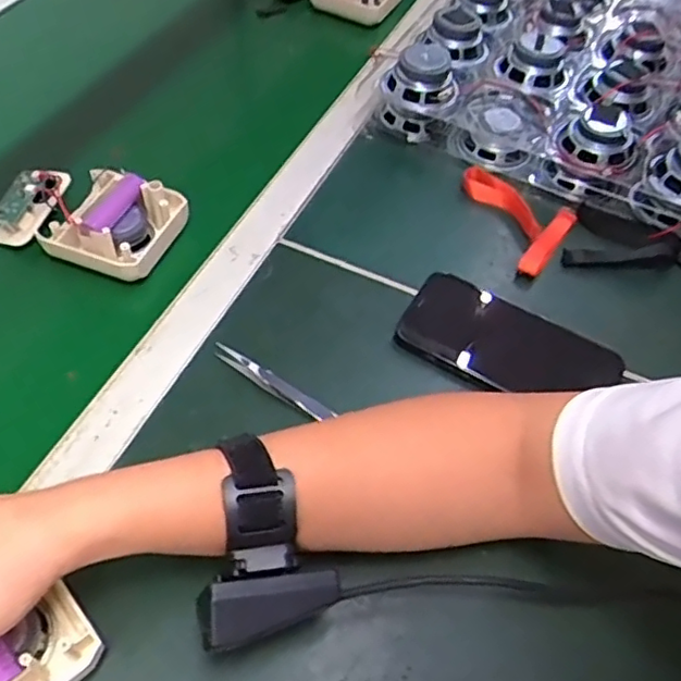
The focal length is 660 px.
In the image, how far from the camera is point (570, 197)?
23.74 inches

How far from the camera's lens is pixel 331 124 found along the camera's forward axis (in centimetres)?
66.1

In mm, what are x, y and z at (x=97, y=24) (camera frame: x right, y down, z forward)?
(-272, -354, 740)

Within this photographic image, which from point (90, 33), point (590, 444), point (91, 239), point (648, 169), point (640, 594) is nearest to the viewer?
point (590, 444)

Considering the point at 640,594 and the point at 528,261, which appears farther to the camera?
the point at 528,261

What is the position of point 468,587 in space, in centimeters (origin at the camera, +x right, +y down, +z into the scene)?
(7.3, 14.1, 37.6)

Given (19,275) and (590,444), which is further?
(19,275)

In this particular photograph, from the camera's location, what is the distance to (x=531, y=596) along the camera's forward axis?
0.374 meters

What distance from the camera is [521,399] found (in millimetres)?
380

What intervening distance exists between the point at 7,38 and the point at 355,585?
26.83 inches

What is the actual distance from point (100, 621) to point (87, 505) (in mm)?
107

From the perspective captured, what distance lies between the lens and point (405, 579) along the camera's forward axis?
1.222 ft

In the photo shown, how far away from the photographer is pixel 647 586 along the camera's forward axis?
37.5 centimetres

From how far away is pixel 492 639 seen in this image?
1.213 ft

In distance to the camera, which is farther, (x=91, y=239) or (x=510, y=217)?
(x=510, y=217)

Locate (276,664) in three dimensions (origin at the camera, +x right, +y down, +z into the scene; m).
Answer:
(-0.035, 0.179, 0.365)

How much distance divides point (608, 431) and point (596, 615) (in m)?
0.120

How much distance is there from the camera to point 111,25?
0.748 meters

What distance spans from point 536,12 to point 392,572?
609mm

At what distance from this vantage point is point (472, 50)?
2.131 ft

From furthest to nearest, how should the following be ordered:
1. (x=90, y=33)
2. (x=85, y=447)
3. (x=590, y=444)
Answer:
(x=90, y=33)
(x=85, y=447)
(x=590, y=444)

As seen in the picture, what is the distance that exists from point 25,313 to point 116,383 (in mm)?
132

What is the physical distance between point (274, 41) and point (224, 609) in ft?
2.198
